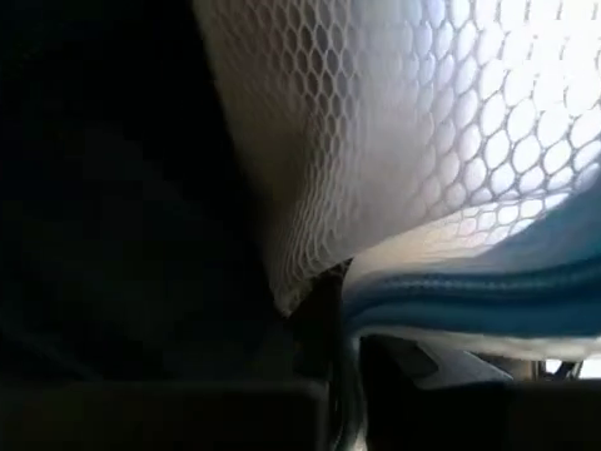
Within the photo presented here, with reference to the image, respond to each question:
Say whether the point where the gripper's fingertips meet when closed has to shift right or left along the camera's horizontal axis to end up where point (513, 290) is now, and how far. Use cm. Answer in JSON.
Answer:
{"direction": "right", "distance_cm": 2.8}

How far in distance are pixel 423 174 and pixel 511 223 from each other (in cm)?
1.9

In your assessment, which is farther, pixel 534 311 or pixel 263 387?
pixel 534 311

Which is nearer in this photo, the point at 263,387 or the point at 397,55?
the point at 263,387

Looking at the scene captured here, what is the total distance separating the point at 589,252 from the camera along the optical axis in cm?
6.9

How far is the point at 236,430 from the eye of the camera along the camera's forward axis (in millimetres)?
35

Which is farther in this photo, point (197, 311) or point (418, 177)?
point (197, 311)

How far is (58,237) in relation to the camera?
3.89 inches

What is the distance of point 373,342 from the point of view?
2.95 inches

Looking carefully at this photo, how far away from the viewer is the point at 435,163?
0.08 metres

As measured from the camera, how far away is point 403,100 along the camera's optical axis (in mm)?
81

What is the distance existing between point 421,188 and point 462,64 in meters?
0.03

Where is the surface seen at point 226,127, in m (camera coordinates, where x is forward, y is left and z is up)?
(0.111, 0.020, 0.027)

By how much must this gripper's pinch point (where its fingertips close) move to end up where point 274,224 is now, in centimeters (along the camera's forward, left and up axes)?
(0.6, 1.8, 1.9)

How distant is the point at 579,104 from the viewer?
0.07 meters

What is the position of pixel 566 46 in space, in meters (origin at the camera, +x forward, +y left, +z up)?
(0.064, -0.043, 0.029)

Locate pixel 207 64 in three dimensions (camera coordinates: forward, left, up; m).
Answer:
(0.101, 0.023, 0.040)

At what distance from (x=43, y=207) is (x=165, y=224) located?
2.9 cm

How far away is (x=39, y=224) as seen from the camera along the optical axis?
0.317 feet

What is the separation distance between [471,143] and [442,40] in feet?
0.06

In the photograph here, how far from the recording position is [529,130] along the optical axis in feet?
0.23

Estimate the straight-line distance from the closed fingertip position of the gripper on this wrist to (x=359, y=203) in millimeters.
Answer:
28

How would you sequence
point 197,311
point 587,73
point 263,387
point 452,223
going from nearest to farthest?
1. point 263,387
2. point 587,73
3. point 452,223
4. point 197,311

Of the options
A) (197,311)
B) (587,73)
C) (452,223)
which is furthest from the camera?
(197,311)

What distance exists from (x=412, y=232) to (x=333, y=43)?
0.144 ft

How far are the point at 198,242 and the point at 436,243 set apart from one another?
66 millimetres
